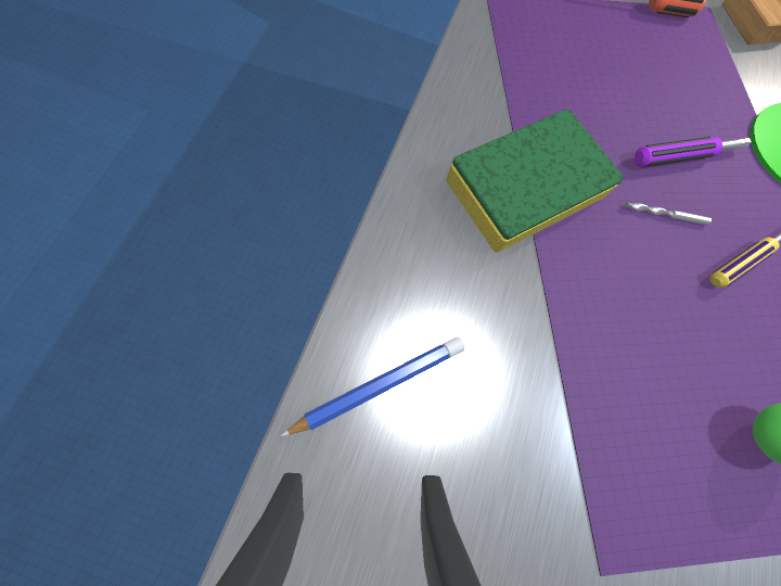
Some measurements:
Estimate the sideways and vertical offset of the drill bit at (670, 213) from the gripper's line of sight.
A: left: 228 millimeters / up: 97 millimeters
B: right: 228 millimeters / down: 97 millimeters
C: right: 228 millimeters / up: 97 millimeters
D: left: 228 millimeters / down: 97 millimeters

C

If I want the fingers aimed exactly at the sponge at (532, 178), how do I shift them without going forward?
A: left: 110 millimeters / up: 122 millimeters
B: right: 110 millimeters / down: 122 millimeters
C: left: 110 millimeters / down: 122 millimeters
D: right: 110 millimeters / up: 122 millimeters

D

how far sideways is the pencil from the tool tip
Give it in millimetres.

right: 2 millimeters

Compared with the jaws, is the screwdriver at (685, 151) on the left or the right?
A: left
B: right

B

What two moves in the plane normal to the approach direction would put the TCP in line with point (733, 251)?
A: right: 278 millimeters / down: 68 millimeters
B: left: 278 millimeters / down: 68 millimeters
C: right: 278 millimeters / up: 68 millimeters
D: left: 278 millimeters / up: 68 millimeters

C

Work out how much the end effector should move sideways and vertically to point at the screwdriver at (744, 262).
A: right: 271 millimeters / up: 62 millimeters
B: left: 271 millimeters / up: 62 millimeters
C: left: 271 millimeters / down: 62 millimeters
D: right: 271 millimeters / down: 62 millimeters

A

